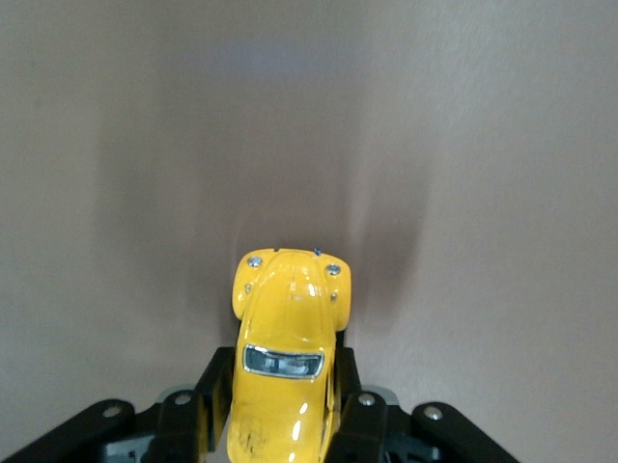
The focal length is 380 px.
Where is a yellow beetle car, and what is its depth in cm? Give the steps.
Location: (293, 293)
Edge pixels: (236, 354), (333, 358)
Span in the image = sqrt((333 - 236)**2 + (358 - 354)**2) = 97 px
Real span ~ 3.7 cm
Distance = focal length * real span / span in the image = 380 * 3.7 / 97 = 14.5 cm
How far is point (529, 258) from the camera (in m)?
0.157
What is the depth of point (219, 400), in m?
0.131
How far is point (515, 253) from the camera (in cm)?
15.8
